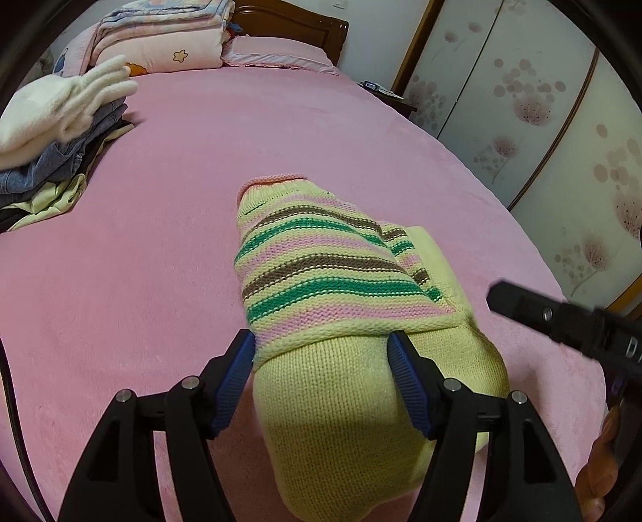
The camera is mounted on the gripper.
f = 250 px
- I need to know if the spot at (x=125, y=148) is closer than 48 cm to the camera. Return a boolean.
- true
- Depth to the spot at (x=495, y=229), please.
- 35.4 cm
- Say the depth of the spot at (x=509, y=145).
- 86.6 cm
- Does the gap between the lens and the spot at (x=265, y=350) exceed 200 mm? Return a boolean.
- false
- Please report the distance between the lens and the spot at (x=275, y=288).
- 12.1 cm
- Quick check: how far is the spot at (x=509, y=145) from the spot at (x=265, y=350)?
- 143.5 cm
